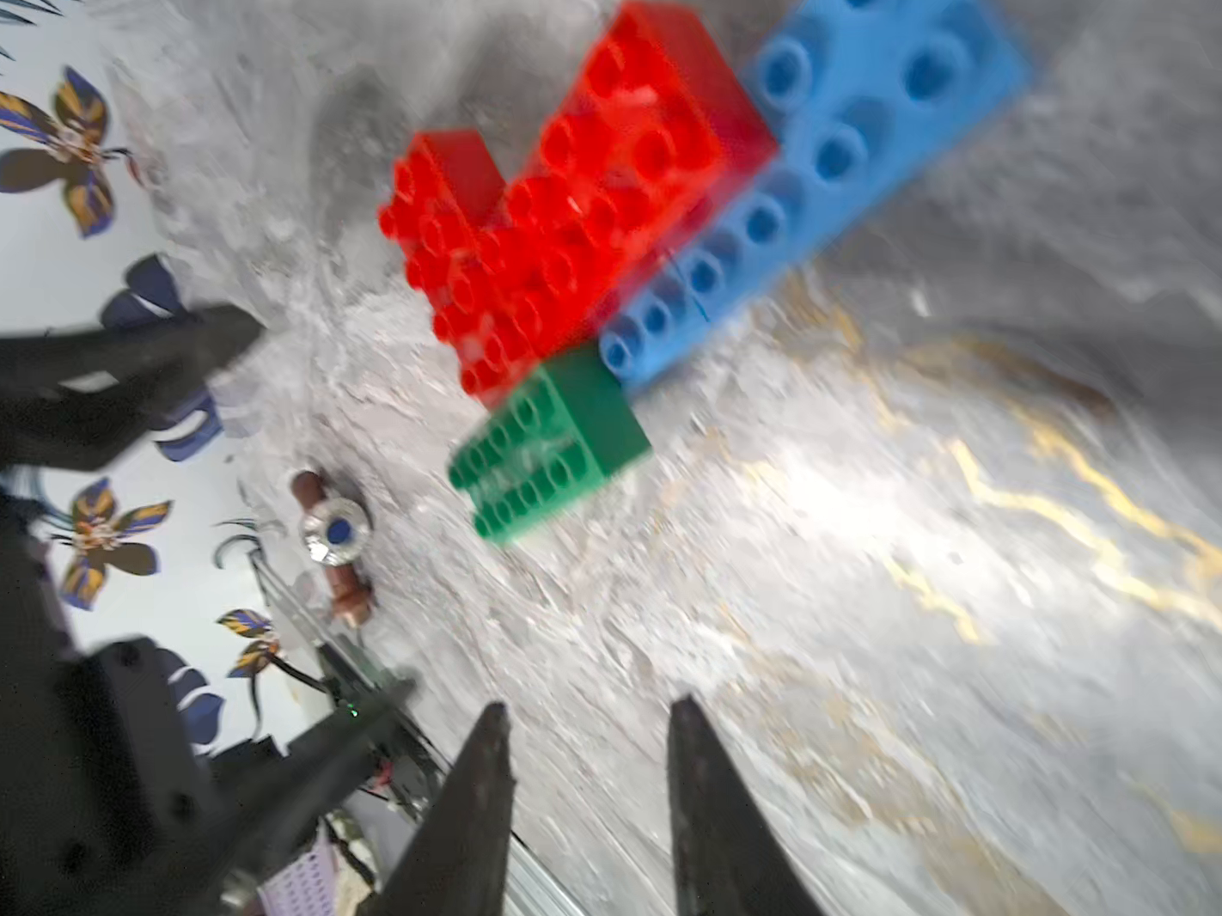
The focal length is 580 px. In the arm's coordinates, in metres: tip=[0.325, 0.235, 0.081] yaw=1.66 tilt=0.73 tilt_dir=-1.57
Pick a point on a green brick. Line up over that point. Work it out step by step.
Green brick: at (561, 434)
Spot straight below the gripper: (802, 526)
Offset right in the image ~ -0.047 m
Offset up in the image ~ 0.023 m
Image right, in the arm's axes = (cos(yaw), sin(yaw)) = (cos(1.66), sin(1.66)) = (-0.089, 0.996)
Image up, in the arm's axes = (-sin(yaw), cos(yaw)) = (-0.996, -0.089)
Move = offset right * image right + offset up * image up = -0.047 * (-0.089, 0.996) + 0.023 * (-0.996, -0.089) = (-0.019, -0.049) m
Target = tip + move = (0.325, 0.235) + (-0.019, -0.049) = (0.306, 0.186) m
Distance to move = sqrt((-0.019)**2 + (-0.049)**2) = 0.053 m
Lined up already (within 0.02 m)? 0.053 >= 0.02, so no
